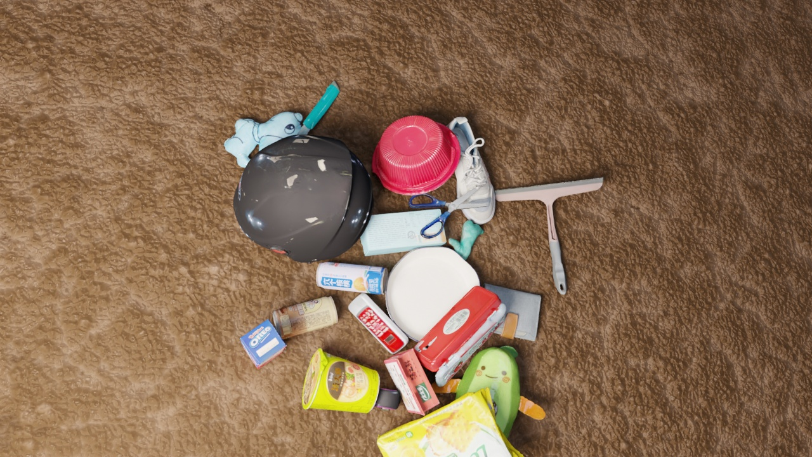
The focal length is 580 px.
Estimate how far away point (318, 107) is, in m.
1.240
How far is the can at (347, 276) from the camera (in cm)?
114.9
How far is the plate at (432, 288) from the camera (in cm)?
120.3
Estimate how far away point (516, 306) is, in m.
1.219
